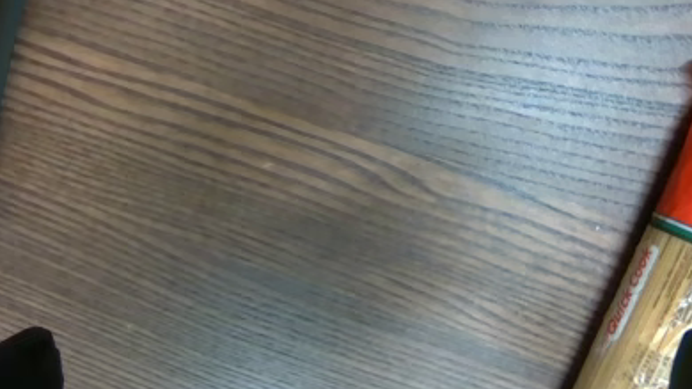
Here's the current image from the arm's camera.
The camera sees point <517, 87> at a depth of 0.241 metres.
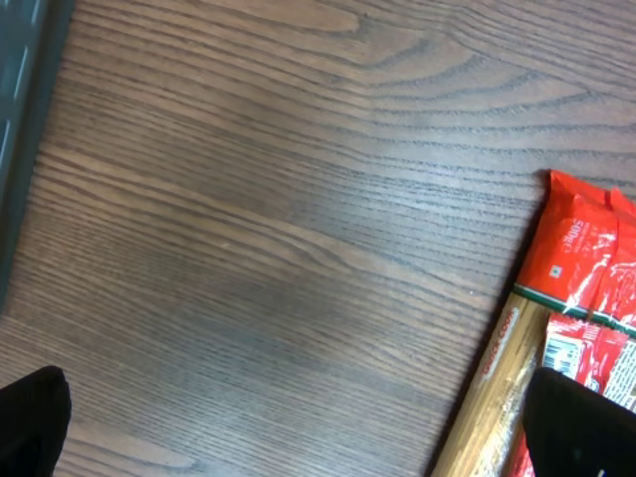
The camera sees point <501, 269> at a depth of 0.253 metres.
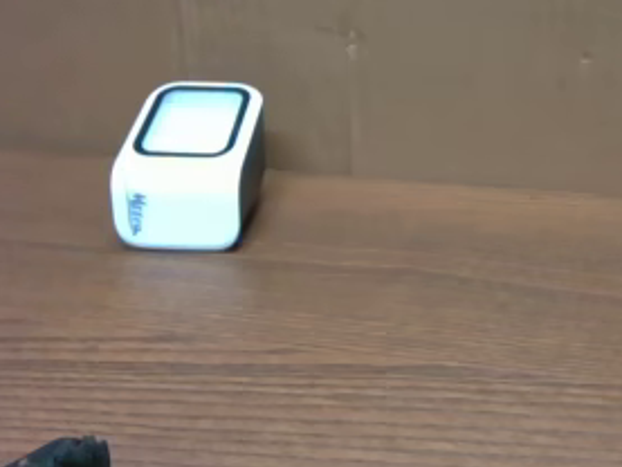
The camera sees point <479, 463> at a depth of 0.336 metres.
